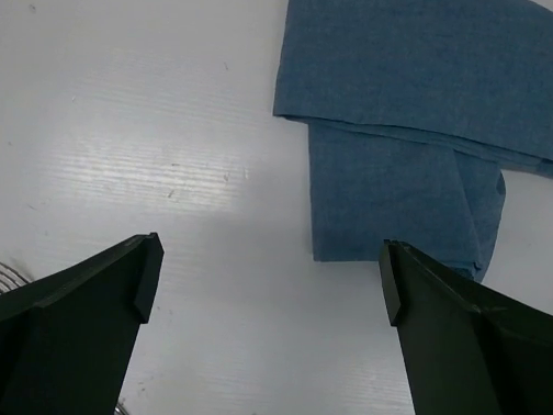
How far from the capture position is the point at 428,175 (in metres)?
0.34

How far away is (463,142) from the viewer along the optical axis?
34.2cm

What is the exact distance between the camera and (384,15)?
37.2cm

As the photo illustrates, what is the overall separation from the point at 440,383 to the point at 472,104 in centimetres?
29.8

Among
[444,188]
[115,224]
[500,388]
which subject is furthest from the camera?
[115,224]

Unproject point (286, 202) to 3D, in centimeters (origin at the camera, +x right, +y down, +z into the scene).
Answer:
(0.9, -0.4, 37.7)

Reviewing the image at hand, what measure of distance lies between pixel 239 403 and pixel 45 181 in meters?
0.26

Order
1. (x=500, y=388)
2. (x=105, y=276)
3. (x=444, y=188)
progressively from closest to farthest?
(x=500, y=388), (x=105, y=276), (x=444, y=188)

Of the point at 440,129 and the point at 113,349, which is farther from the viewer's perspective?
the point at 440,129

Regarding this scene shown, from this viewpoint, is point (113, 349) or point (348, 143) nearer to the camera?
point (113, 349)

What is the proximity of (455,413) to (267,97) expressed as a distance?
1.042 ft

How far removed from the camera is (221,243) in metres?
0.38

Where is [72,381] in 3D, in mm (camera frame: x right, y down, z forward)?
(-46, 40, 99)

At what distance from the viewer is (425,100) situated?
0.35m

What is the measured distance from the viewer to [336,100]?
37.0cm

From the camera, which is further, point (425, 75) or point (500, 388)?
point (425, 75)

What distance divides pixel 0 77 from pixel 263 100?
0.22 metres

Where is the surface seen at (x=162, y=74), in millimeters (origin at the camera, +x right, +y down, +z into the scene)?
(-97, -114, 367)

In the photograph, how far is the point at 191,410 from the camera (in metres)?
0.38

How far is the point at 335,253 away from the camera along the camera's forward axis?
38.0cm

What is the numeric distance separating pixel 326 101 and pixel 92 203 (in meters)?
0.22

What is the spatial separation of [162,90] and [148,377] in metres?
0.25

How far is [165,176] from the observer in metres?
0.37
